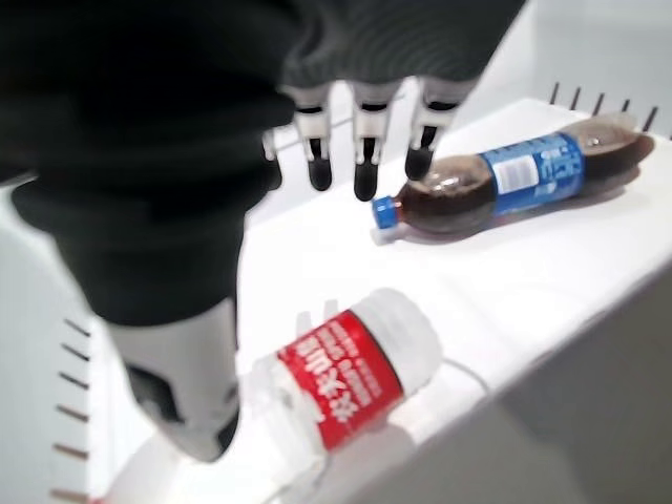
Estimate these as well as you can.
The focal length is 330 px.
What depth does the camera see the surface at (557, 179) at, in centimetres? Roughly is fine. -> It's about 25 cm away.
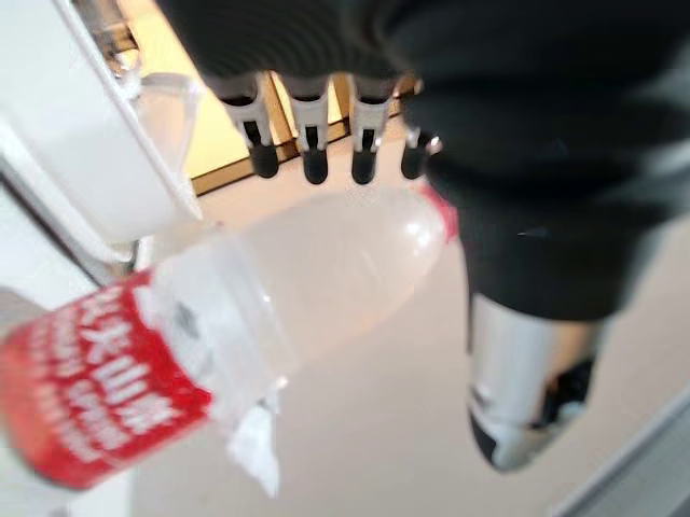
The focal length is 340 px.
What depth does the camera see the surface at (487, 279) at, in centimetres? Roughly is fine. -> It's about 7 cm away.
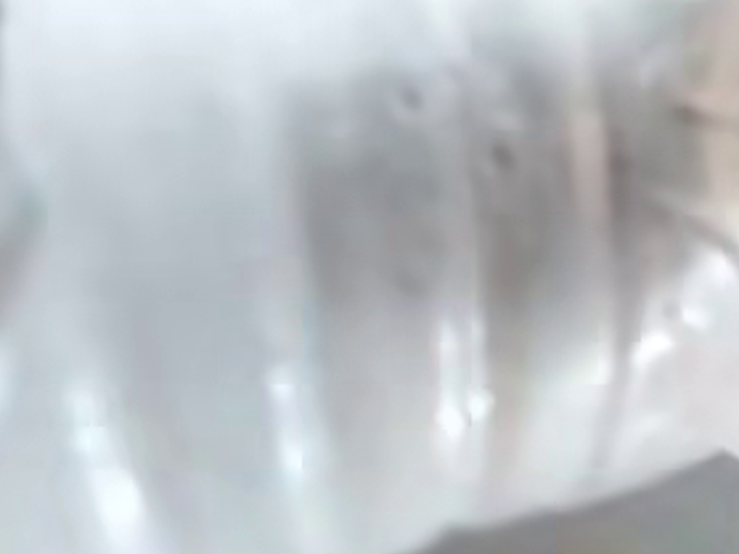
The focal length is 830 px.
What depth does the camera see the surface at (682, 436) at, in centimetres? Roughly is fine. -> It's about 15 cm away.
